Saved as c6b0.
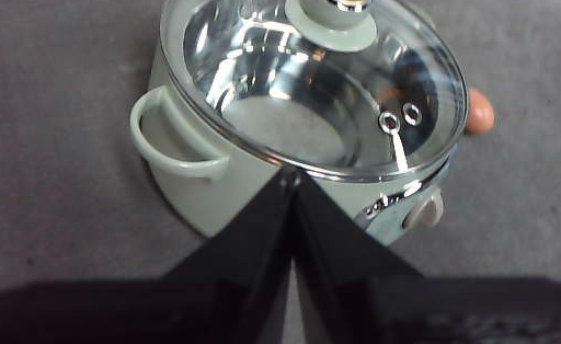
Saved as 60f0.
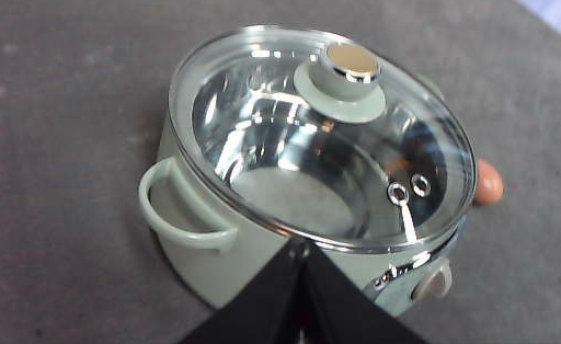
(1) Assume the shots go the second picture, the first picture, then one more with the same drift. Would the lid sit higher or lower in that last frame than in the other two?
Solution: higher
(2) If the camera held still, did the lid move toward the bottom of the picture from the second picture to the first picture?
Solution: no
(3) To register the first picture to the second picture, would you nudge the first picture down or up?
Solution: down
